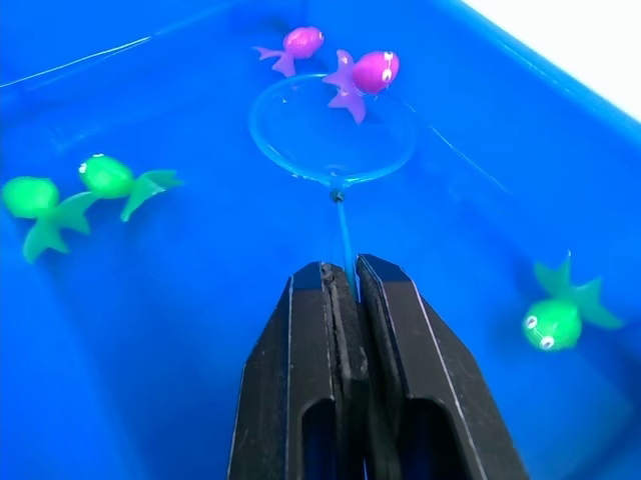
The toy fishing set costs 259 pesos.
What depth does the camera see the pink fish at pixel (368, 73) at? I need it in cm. 17.0 centimetres
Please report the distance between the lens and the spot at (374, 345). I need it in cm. 6.8 centimetres
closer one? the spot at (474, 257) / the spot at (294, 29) the spot at (474, 257)
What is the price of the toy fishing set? The toy fishing set costs 259 pesos.
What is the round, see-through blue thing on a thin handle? A small scoop or net
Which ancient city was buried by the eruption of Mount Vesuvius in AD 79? Pompeii was buried by the eruption of Mount Vesuvius in AD 79.
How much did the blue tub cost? The photo can't show that.
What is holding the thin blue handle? The handle is held between the two black jaws of the gripper.
